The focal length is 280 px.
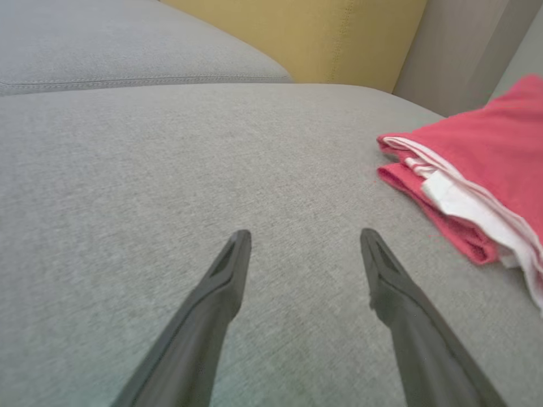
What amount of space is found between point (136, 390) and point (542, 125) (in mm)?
322

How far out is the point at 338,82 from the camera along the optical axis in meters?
0.671

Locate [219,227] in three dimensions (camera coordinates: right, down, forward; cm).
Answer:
(-2.8, 1.3, 15.4)

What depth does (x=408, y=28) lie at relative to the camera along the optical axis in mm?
685

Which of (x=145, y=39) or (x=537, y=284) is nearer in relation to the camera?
(x=537, y=284)

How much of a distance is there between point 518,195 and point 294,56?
2.088ft

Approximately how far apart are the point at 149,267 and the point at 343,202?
0.417 feet

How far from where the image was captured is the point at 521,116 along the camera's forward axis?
21.7cm

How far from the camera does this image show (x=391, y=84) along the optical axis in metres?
0.784

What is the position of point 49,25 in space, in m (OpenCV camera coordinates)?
(-0.384, -0.309, 0.514)

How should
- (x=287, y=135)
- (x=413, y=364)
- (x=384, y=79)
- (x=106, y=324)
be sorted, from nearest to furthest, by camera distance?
(x=413, y=364) < (x=106, y=324) < (x=287, y=135) < (x=384, y=79)

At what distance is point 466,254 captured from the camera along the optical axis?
179mm

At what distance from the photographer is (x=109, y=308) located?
0.113m

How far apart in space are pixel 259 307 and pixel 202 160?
11.5 cm

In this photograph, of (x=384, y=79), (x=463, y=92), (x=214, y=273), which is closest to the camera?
(x=214, y=273)

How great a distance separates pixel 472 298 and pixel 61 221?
0.229m

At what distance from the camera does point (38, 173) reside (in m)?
0.164

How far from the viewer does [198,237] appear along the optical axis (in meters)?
0.147

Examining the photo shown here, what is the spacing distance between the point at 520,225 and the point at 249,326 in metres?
0.190

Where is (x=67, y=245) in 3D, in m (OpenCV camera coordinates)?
(-0.091, 0.019, 0.131)

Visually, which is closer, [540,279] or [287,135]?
[540,279]

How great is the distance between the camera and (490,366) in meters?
0.124

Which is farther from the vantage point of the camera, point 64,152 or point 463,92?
point 463,92
